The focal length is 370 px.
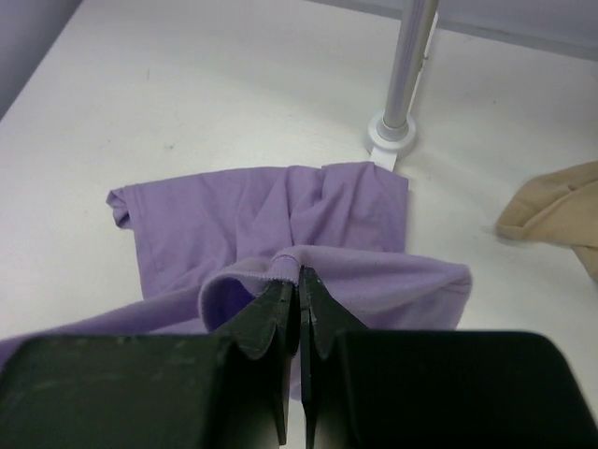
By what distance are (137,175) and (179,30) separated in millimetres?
244

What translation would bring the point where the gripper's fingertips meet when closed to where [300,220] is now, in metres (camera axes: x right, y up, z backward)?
(0.005, 0.024, -0.234)

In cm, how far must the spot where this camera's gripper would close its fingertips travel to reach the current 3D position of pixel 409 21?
22.7

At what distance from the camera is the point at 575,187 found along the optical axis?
385mm

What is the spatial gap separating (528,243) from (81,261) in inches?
20.67

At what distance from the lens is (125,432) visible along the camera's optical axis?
0.093ft

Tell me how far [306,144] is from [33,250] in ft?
1.25

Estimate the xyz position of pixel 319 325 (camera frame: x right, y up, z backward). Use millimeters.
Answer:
(5, -24, -85)

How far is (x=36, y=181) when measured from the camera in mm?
508

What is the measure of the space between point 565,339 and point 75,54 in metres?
0.75

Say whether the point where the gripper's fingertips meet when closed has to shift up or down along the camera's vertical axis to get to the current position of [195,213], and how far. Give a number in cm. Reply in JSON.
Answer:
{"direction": "up", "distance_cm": 3.2}

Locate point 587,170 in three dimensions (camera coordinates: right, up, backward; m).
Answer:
(0.318, 0.057, -0.397)

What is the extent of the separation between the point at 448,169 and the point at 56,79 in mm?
587

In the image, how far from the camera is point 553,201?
0.38 meters

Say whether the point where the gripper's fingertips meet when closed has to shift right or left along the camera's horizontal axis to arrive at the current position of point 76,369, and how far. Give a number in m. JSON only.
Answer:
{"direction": "left", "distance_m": 0.019}

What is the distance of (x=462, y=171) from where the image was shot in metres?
0.43

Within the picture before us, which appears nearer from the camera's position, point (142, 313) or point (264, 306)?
point (264, 306)

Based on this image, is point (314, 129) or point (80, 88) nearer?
point (314, 129)

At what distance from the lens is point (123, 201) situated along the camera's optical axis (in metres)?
0.47

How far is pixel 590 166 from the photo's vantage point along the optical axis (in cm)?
40.0

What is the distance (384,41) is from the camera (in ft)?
1.64

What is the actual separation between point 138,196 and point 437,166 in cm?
36.5

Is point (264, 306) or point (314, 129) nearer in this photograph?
point (264, 306)

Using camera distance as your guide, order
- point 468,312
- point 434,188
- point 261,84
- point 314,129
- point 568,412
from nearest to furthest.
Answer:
1. point 568,412
2. point 468,312
3. point 434,188
4. point 314,129
5. point 261,84

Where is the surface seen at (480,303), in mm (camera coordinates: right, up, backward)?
(193, -84, -381)

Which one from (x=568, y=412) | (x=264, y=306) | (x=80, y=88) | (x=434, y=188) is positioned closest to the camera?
(x=568, y=412)

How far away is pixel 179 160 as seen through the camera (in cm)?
48.6
